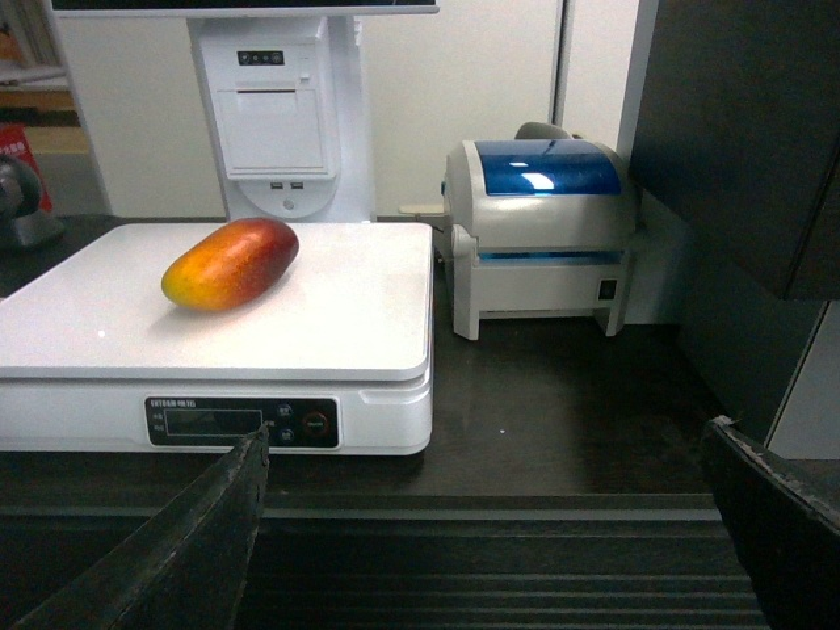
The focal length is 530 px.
width of the mango? Tell me briefly. 5.9 cm, roughly.
Depth-wise, which is further back, the white-and-blue printer or the mango? Tell me briefly. It would be the white-and-blue printer.
